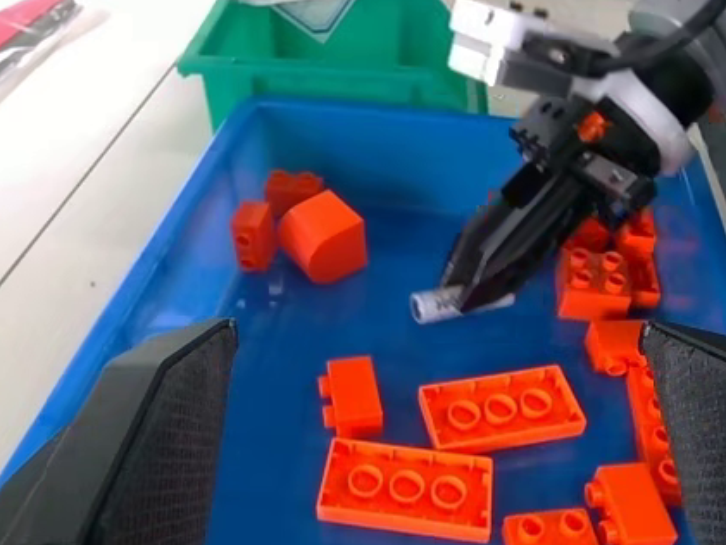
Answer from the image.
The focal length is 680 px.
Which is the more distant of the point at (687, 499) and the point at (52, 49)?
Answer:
The point at (52, 49) lies farther out.
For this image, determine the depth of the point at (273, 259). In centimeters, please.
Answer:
Looks like 33.6cm.
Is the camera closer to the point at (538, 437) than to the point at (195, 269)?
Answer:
yes
